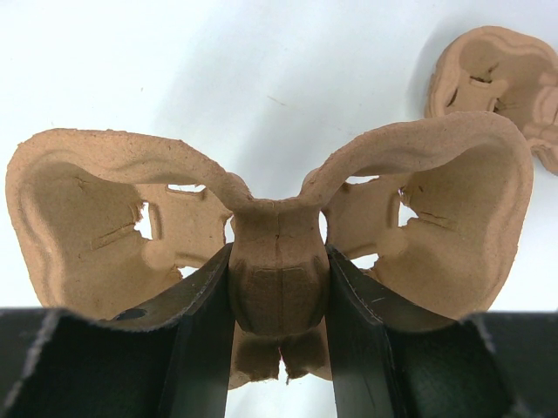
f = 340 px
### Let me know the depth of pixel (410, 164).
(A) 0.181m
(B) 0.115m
(B) 0.115m

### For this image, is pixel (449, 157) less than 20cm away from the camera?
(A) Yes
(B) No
(A) Yes

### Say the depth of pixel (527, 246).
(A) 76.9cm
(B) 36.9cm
(B) 36.9cm

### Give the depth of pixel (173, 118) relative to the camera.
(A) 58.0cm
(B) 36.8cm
(B) 36.8cm

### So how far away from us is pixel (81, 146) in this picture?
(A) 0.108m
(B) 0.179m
(A) 0.108m

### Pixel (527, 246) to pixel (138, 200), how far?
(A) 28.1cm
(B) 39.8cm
(B) 39.8cm

